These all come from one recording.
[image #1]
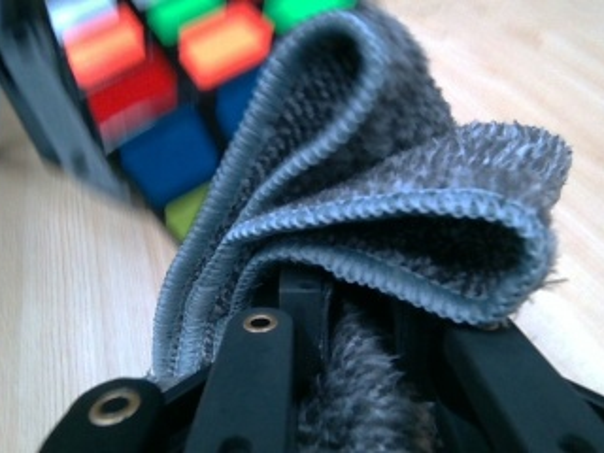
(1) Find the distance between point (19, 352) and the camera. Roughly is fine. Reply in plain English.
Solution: Somewhere near 7 in.
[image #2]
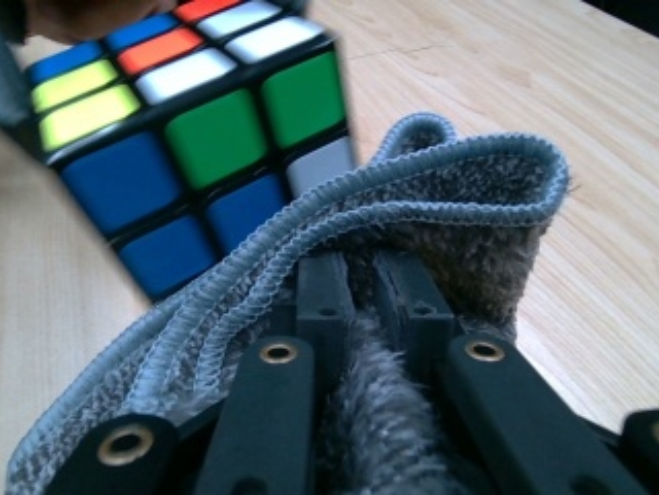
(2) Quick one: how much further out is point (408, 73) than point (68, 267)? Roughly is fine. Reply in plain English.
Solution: My estimate is 6 in.
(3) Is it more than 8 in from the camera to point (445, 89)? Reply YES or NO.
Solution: YES
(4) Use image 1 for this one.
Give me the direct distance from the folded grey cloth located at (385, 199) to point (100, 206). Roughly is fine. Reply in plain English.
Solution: 8 in or so.
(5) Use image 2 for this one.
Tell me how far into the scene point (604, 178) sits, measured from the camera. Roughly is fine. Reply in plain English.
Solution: I'd say 12 in.
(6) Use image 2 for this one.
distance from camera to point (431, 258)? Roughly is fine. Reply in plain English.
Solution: The camera is 4 in from point (431, 258).
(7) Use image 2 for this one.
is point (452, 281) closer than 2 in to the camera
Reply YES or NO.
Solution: NO
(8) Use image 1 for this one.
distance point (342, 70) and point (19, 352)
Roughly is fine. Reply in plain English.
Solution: I'd say 8 in.
